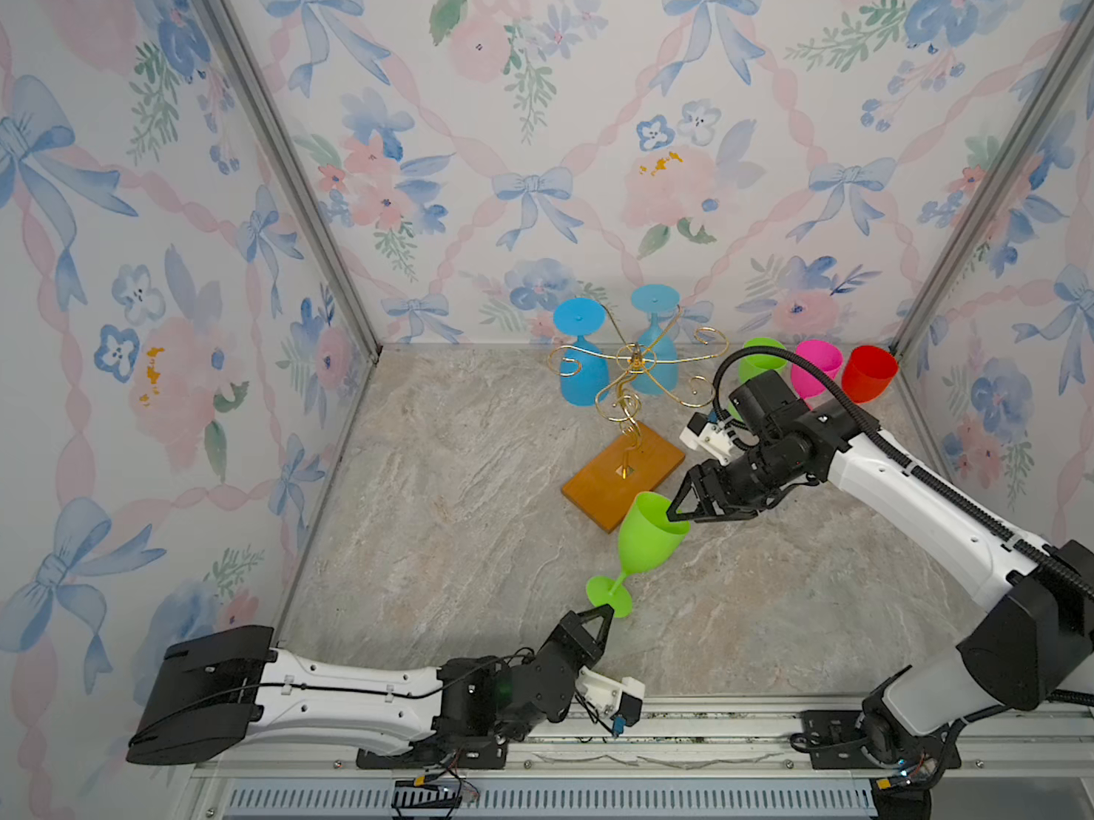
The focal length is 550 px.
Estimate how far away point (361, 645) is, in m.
0.84
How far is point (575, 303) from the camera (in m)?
0.81
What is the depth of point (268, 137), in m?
0.87
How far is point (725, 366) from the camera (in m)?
0.71
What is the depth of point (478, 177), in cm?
96.7
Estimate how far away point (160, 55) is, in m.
0.68
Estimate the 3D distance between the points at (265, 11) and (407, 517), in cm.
78.3
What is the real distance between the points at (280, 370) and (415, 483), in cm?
29.5
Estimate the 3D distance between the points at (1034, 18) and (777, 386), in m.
0.68
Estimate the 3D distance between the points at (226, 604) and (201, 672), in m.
0.34
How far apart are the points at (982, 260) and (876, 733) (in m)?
0.83
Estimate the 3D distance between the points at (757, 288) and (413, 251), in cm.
69.9
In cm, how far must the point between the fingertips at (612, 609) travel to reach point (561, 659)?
11.8
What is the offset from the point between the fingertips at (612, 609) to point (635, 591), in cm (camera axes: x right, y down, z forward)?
3.7, 1.4, 11.8
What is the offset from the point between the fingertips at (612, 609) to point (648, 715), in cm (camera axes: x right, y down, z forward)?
5.1, 15.7, 1.5
